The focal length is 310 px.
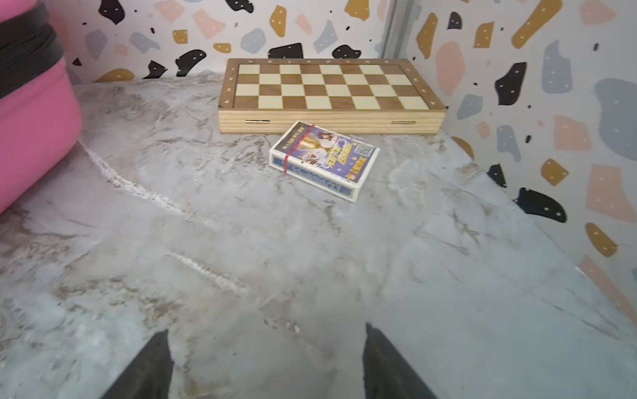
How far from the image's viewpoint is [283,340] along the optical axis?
0.635 feet

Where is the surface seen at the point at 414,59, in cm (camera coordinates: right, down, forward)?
(14.0, -19.7, 47.8)

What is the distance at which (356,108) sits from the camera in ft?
1.071

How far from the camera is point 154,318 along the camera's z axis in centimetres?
18.7

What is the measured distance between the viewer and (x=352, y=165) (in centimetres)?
28.2

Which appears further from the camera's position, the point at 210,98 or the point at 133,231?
the point at 210,98

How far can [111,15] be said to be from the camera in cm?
35.5

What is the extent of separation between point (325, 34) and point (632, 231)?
0.388 metres

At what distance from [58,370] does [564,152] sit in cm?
41.5

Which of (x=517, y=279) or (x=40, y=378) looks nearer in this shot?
(x=40, y=378)

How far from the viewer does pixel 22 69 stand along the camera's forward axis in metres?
0.182

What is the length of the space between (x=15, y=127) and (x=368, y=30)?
0.463 m

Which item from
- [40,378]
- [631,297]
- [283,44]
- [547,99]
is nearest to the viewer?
[40,378]

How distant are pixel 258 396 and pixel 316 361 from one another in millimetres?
37

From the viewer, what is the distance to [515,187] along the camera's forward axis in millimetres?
365

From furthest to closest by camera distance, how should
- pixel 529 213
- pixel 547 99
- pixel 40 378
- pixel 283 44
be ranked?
pixel 283 44
pixel 529 213
pixel 547 99
pixel 40 378

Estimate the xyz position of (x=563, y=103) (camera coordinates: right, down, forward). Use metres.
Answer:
(0.212, -0.081, 0.308)

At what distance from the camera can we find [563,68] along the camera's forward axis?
0.995ft

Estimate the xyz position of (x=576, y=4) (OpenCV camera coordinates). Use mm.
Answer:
(212, -154, 286)

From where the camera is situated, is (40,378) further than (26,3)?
No

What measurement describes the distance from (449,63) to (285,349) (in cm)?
38.5

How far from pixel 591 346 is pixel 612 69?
19.3 cm

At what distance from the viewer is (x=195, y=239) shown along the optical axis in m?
0.229
